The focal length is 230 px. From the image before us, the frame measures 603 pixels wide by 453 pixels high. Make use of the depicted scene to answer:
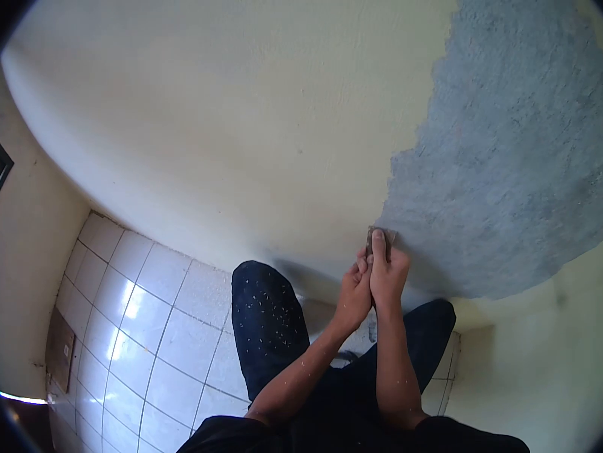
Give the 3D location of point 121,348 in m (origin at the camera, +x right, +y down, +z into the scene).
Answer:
(-1.050, 0.698, 0.892)

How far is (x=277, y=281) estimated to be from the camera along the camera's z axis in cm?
60.2

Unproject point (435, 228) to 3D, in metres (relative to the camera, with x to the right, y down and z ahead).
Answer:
(0.213, 0.003, 0.326)

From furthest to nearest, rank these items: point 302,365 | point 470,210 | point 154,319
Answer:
point 154,319 > point 302,365 > point 470,210

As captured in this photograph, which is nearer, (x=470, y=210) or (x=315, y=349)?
(x=470, y=210)

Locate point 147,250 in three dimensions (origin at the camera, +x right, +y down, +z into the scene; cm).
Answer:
(-95.3, 15.0, 120.1)

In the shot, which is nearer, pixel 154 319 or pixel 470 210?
pixel 470 210

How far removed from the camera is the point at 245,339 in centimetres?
48.8

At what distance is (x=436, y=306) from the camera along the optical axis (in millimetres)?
601

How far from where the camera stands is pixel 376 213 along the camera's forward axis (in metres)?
0.34

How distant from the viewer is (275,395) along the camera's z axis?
12.89 inches

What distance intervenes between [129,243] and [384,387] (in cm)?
155.3

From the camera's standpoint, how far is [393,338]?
34.2cm

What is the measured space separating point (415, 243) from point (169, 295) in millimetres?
1199

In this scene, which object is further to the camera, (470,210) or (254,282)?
(254,282)

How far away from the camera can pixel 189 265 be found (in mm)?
1168

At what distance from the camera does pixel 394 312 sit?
346mm

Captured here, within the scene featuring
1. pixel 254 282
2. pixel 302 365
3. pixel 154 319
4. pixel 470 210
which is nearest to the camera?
pixel 470 210

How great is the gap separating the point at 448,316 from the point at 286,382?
0.51m

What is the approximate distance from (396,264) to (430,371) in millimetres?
412

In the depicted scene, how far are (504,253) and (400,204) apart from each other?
0.25m

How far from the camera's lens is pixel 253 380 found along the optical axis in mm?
458

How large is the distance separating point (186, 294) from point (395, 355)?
3.561ft
